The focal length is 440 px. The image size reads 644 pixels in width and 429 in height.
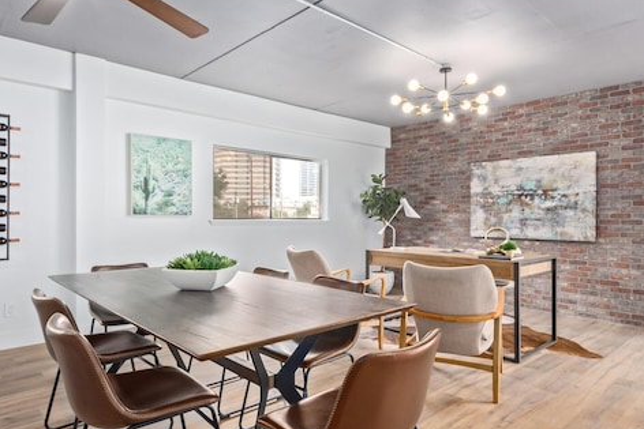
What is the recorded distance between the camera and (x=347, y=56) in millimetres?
3876

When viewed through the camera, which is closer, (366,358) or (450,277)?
(366,358)

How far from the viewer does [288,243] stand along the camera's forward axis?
577 cm

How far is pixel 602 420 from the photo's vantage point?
2436mm

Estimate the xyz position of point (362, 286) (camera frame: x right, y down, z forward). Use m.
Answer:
(0.24, 0.42, 2.54)

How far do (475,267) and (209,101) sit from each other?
3.49 m

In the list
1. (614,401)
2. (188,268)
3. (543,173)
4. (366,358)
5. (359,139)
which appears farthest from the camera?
(359,139)

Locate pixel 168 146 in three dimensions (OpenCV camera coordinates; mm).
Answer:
(-1614, -721, 4663)

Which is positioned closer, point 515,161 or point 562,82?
point 562,82

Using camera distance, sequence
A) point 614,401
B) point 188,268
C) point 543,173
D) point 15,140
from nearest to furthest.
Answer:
point 188,268
point 614,401
point 15,140
point 543,173

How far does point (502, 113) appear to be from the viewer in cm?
554

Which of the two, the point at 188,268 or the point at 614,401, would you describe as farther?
the point at 614,401

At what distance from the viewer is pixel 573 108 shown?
4.90m

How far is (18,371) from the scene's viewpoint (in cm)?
329

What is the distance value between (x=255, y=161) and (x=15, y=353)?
122 inches

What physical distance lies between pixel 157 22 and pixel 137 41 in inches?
19.6

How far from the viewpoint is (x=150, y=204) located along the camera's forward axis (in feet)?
14.9

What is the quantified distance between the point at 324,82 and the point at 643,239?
373 centimetres

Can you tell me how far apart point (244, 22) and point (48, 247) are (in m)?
2.66

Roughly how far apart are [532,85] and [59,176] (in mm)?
4828

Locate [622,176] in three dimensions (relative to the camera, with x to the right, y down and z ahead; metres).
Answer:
(3.23, -0.41, 4.54)

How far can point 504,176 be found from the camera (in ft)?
18.0

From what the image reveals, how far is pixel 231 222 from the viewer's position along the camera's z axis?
5147mm
